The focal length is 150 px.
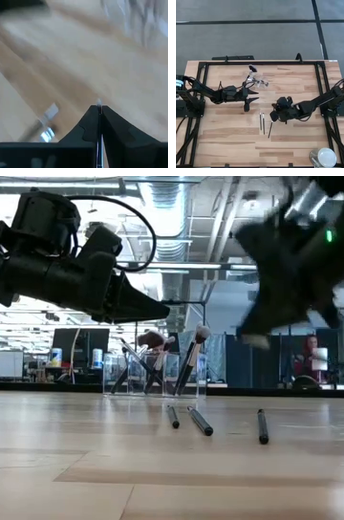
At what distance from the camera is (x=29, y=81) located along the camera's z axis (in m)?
0.25

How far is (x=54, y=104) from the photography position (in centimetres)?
21.6

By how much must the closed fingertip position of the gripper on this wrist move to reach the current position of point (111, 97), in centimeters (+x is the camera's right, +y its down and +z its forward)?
(2.5, -0.1, 9.3)

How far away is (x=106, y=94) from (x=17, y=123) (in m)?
0.13

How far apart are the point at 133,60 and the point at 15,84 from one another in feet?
0.64

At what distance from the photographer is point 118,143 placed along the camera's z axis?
0.212 feet

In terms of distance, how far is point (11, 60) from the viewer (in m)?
0.29

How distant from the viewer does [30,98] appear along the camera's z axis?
23.2 cm

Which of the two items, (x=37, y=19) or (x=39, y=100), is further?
(x=37, y=19)

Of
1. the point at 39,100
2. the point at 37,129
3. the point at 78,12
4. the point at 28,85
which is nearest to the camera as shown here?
the point at 37,129

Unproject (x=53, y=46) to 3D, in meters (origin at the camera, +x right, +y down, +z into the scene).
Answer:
(-0.057, -0.070, 0.285)

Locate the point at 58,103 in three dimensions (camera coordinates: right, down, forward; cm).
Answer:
(-3.6, 2.8, 21.6)

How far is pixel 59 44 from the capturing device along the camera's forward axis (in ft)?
0.93

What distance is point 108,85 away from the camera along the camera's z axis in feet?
0.70

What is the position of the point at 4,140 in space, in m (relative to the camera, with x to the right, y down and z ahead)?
(-0.108, 0.076, 0.204)

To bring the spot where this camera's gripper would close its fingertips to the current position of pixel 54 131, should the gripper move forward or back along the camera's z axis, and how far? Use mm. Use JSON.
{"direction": "forward", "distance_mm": 85}

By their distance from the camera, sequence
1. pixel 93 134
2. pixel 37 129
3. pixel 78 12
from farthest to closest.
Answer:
pixel 78 12
pixel 37 129
pixel 93 134

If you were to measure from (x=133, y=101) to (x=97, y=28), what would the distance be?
6.35 inches

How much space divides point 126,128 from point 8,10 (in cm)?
14.6

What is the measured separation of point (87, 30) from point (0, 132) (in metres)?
0.23

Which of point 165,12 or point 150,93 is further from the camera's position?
point 165,12

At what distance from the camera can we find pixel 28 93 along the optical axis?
0.780 ft

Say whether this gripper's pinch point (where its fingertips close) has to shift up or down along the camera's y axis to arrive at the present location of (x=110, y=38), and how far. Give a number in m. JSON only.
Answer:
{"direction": "up", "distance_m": 0.097}

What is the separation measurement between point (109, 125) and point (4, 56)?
0.29 metres

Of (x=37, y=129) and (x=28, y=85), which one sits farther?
(x=28, y=85)

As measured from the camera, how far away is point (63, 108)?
209mm

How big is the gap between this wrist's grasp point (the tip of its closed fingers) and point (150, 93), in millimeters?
112
